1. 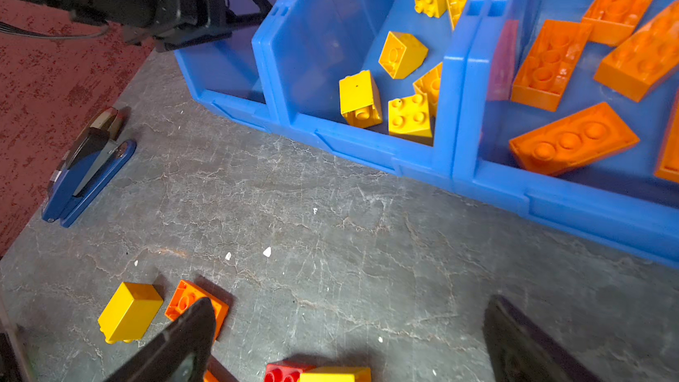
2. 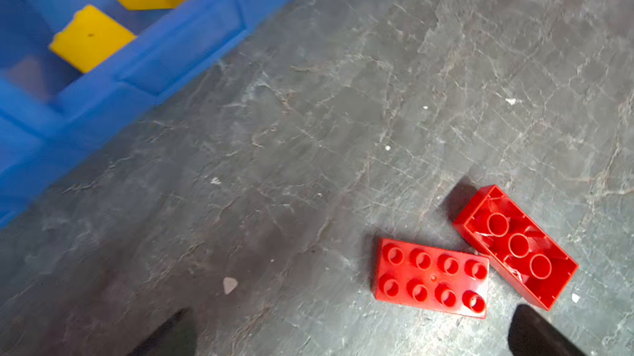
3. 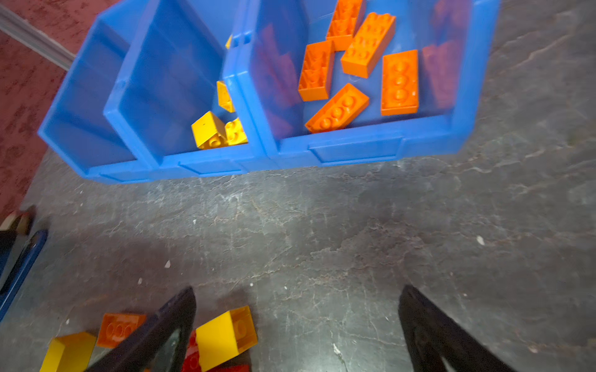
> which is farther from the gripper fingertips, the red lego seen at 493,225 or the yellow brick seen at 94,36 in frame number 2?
the yellow brick
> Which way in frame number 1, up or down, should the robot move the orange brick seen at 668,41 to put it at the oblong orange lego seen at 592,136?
down
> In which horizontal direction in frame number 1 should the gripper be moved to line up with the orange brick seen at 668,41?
right
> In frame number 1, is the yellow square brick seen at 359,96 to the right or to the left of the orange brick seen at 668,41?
left
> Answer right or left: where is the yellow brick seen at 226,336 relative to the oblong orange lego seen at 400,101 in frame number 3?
left
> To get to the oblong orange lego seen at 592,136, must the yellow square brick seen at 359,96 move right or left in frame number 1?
right
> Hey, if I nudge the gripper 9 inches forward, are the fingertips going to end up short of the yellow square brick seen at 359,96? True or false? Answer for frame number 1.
false
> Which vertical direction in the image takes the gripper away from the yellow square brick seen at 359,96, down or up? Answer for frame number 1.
down
